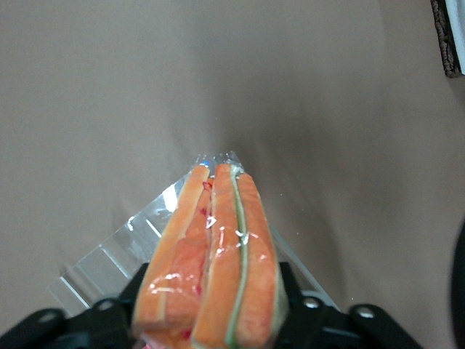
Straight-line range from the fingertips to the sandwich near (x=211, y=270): 0.047 m.
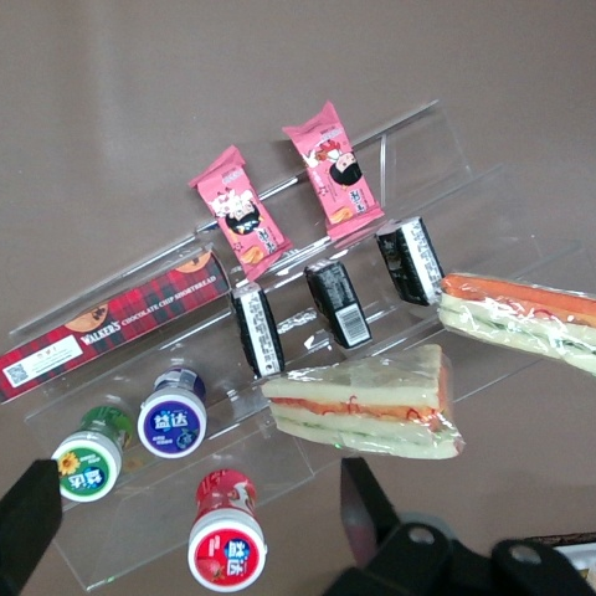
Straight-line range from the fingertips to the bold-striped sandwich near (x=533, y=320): 0.299 m.
